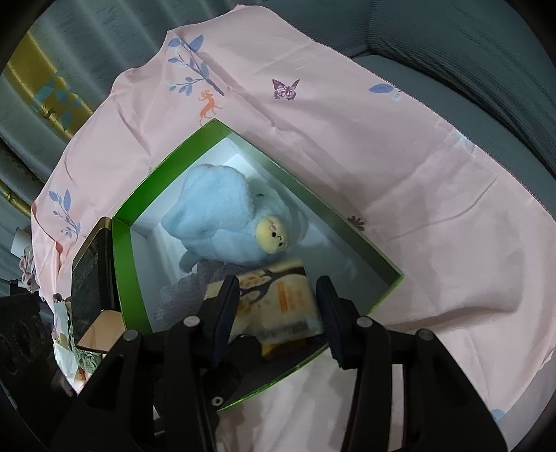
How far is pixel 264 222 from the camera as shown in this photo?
0.15 m

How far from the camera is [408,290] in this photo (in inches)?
6.21

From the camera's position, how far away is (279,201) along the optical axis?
0.18 metres

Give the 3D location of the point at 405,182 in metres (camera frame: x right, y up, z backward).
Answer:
(0.141, 0.052, -0.207)

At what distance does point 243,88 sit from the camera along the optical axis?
34.1 centimetres

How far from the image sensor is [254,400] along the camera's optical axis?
148 millimetres

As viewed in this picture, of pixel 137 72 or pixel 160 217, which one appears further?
pixel 137 72

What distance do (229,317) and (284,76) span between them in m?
0.40

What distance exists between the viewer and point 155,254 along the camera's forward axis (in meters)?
0.27

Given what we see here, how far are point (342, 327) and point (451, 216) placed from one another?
19.2 cm

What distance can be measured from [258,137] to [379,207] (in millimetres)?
202

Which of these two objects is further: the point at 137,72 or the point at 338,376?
the point at 137,72

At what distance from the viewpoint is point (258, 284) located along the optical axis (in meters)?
0.13

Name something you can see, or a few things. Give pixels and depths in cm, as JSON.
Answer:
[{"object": "pink cloth", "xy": [417, 208], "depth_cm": 18.9}, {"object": "plush", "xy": [229, 223], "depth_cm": 15.1}, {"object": "top tissue pack", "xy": [278, 299], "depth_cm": 11.7}, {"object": "box", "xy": [330, 213], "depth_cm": 13.7}]

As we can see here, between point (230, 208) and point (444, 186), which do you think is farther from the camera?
point (444, 186)

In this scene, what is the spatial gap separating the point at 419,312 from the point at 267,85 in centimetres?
41.2

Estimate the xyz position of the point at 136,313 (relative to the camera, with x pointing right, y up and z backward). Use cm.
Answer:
(-14.4, -8.6, -16.8)

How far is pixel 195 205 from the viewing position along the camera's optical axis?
14.3cm
